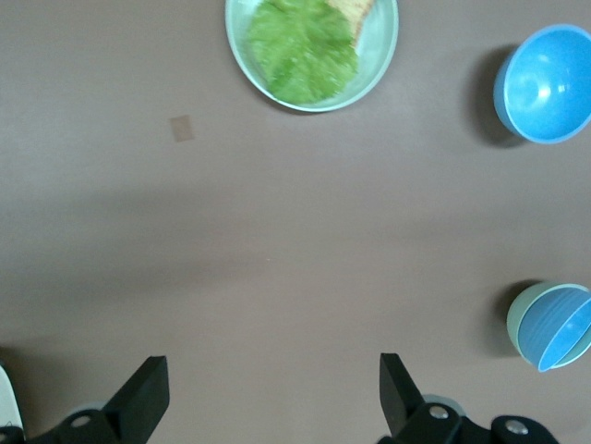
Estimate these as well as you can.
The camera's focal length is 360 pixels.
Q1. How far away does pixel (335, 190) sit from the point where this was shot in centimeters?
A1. 48.7

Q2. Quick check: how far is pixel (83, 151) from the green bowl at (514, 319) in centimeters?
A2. 63.2

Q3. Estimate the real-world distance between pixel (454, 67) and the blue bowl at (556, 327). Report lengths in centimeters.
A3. 36.7

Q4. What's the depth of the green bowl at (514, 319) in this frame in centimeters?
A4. 52.1

